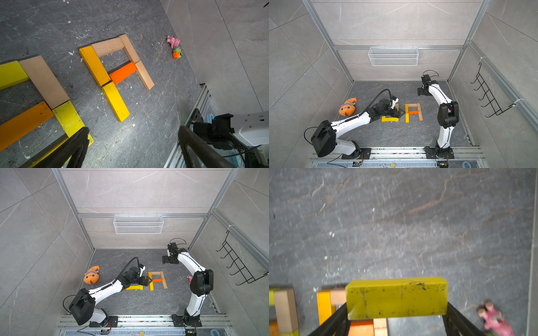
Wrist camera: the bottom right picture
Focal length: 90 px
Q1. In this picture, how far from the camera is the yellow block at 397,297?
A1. about 69 mm

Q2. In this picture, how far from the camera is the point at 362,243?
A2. about 218 mm

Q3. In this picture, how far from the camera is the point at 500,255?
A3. about 227 mm

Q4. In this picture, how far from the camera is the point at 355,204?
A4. about 214 mm

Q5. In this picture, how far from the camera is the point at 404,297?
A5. about 69 mm

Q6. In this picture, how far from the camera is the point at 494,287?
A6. about 231 mm

